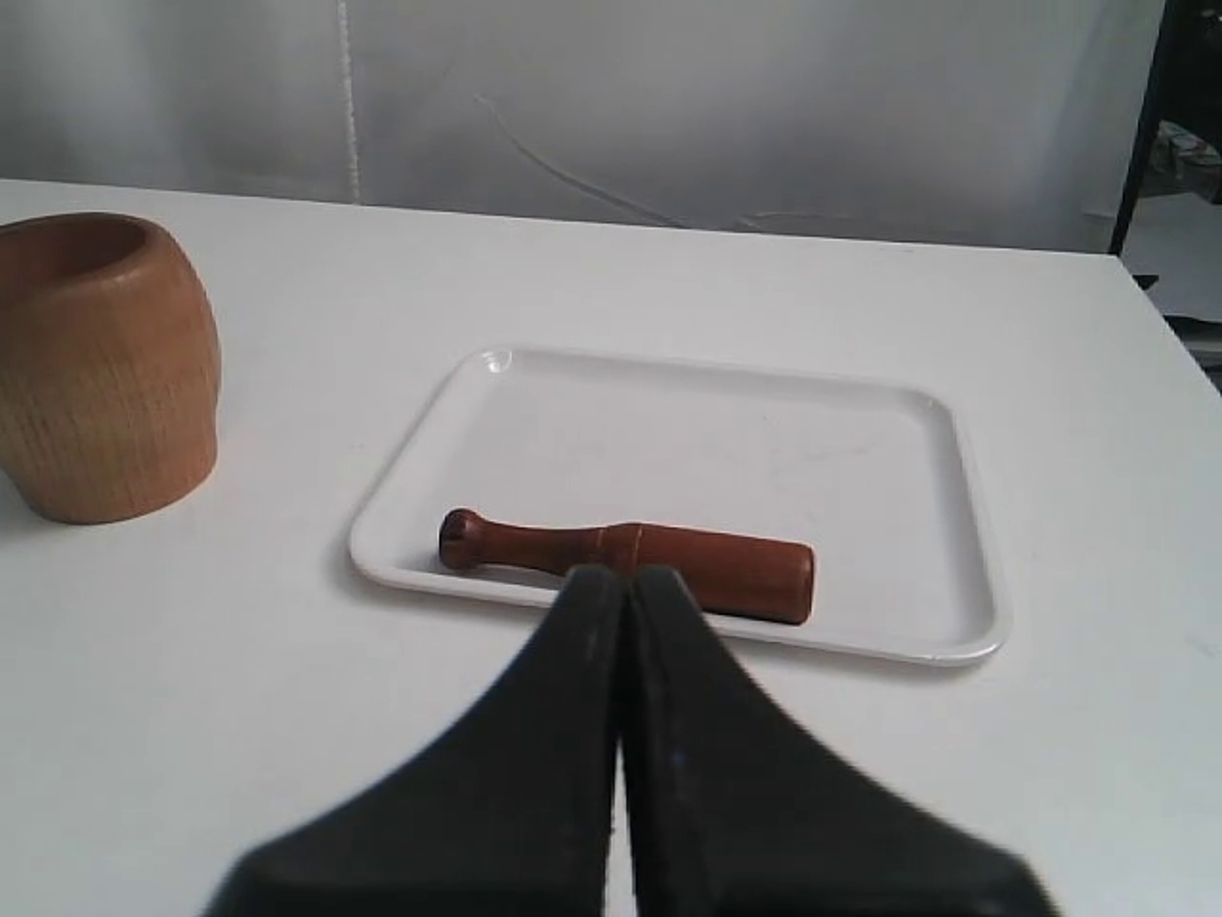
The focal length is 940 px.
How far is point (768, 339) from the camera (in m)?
0.576
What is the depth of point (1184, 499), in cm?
45.1
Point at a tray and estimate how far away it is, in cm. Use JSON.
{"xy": [764, 430], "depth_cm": 48.9}
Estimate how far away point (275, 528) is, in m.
0.413
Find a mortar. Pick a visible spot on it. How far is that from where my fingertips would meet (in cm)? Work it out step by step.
Where the fingertips would meet: at (620, 685), depth ≈ 12.0 cm
Mortar: at (105, 363), depth ≈ 36.7 cm
Forward = object depth - fingertip depth = 36.7 - 12.0 = 24.7 cm
Right of the fingertips ≈ -19.6 cm
Down from the fingertips ≈ -5.6 cm
Distance = √(forward² + right² + down²) = √(24.7² + (-19.6)² + (-5.6)²) = 32.0 cm
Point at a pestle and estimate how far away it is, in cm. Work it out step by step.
Location: (669, 551)
Edge pixels: (439, 536), (813, 586)
Size in pixels = √((813 - 439)² + (586 - 536)²) = 377 px
Physical size ≈ 14.9 cm
Depth = focal length · physical size / size in pixels = 940 · 14.9 / 377 = 37.2 cm
